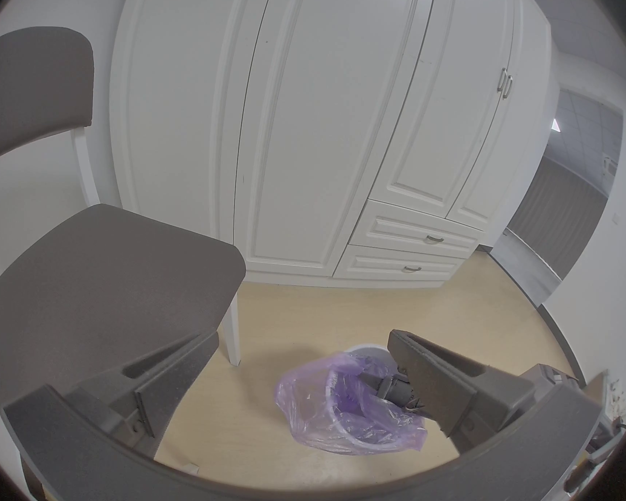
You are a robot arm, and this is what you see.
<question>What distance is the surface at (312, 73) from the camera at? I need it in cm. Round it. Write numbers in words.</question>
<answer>Thirty-three centimetres</answer>
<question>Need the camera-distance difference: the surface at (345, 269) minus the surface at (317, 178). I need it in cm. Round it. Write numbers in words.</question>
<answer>Twenty-seven centimetres</answer>
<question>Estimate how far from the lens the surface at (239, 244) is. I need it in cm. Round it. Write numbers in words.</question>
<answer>Sixty-one centimetres</answer>
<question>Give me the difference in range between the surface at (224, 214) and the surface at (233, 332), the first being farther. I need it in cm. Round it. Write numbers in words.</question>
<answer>Seventeen centimetres</answer>
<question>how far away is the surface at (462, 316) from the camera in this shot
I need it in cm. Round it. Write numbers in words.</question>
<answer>Ninety-one centimetres</answer>
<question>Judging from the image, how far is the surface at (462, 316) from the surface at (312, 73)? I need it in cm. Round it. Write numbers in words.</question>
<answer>One hundred thirty-three centimetres</answer>
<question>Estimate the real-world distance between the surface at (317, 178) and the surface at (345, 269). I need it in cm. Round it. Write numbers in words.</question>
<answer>Forty-one centimetres</answer>
